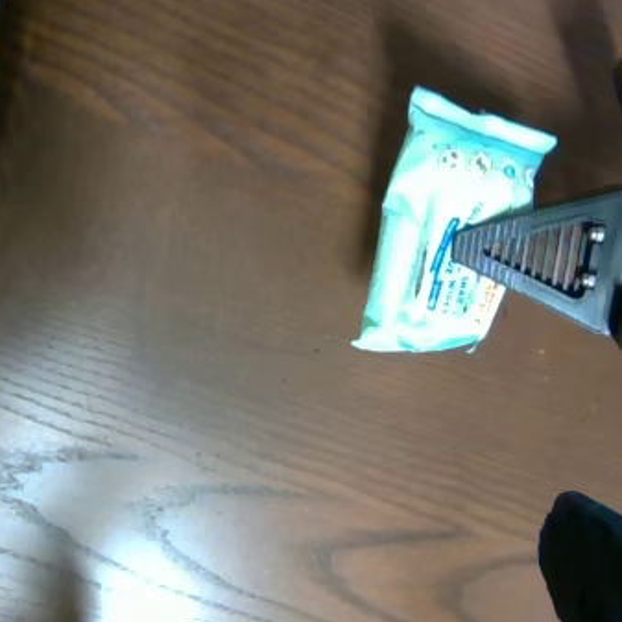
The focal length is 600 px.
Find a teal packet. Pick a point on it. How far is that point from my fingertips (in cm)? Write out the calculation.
Where the fingertips would meet: pixel (246, 525), depth ~ 9.5 cm
Teal packet: pixel (467, 163), depth ~ 28.9 cm
Forward = object depth - fingertip depth = 28.9 - 9.5 = 19.4 cm
Right of the fingertips ~ 10.5 cm
Down from the fingertips ~ -10.6 cm
Total distance = sqrt(forward**2 + right**2 + down**2) = sqrt(19.4**2 + 10.5**2 + (-10.6)**2) = 24.5 cm
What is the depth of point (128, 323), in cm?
34.4
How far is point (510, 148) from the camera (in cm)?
29.5
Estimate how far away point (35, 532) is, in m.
0.35
